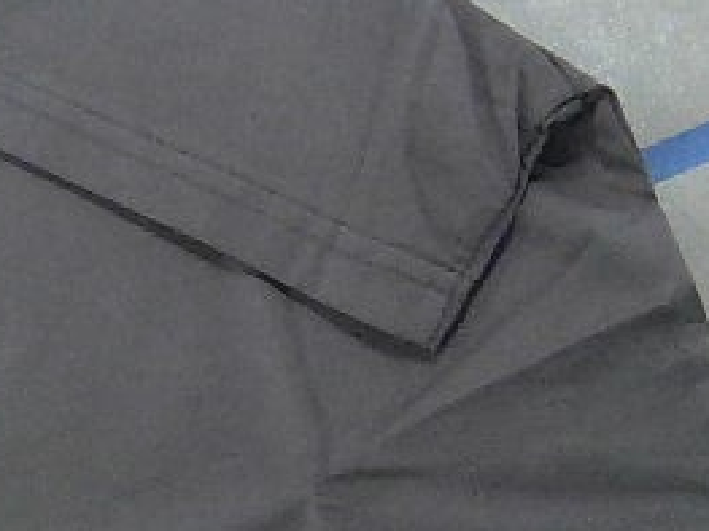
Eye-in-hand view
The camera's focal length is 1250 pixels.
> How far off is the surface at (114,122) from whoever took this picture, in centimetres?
37.5 centimetres
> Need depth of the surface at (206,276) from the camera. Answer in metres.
0.356 metres
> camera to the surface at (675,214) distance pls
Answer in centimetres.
33.8 centimetres
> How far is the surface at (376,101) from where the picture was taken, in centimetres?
35.7 centimetres
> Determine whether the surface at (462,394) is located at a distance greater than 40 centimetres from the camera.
no
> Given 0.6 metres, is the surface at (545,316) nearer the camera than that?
yes
